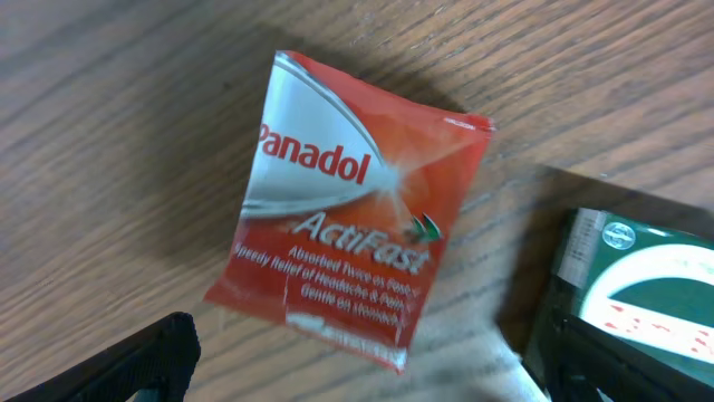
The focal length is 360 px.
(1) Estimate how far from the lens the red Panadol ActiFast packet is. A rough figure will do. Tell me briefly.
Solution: It's about 11 cm away.
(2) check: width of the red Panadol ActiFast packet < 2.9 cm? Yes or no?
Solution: No.
